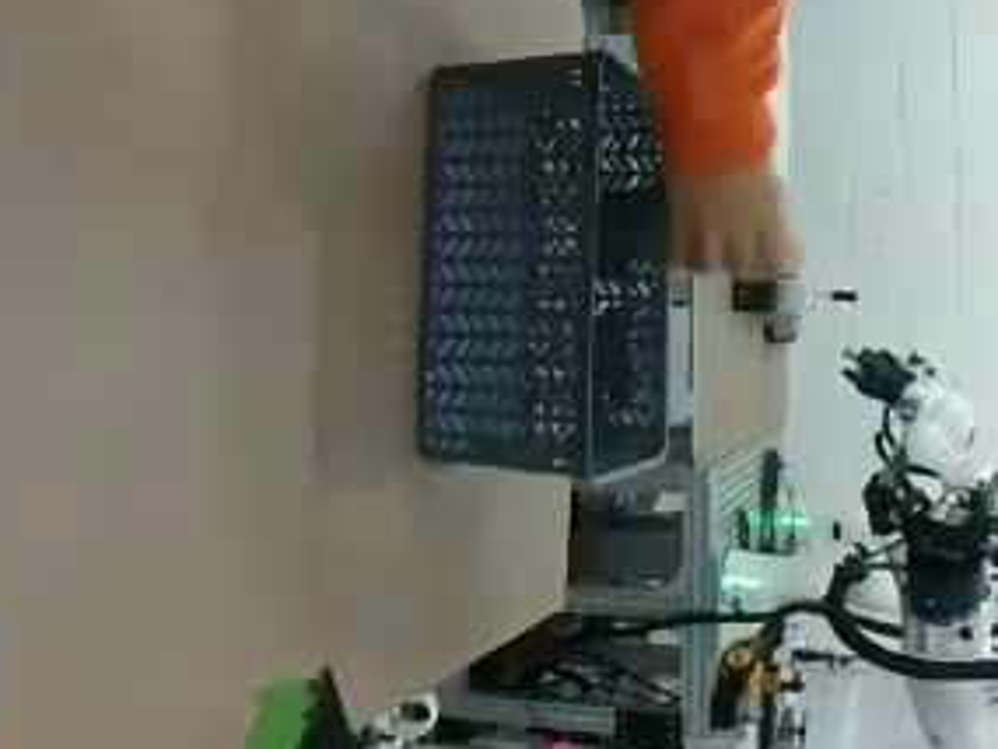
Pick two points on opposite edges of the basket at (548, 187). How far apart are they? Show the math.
Actual size ≈ 27.8 cm
Edges: (542, 61), (542, 470)
Apparent size = 470 − 61 = 409 px
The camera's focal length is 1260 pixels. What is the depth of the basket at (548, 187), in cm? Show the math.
Depth = focal length × actual size ÷ apparent size = 1260 × 27.8 ÷ 409 = 85.6 cm
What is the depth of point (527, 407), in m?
0.842
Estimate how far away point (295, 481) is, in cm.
69.9
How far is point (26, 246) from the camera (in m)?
0.476
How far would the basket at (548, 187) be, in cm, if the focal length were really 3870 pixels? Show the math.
Depth = focal length × actual size ÷ apparent size = 3870 × 27.8 ÷ 409 = 263.0 cm
